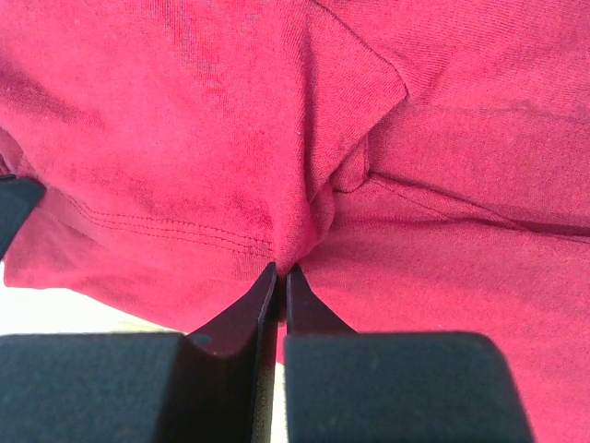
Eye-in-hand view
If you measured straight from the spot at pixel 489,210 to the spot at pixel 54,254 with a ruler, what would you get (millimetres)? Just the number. 255
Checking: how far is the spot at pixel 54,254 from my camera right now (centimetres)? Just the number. 23.7
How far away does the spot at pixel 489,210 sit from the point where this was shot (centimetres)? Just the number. 12.8
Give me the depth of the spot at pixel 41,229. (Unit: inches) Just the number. 9.3
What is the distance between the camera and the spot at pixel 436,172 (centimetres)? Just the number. 12.9
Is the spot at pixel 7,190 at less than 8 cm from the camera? Nope.
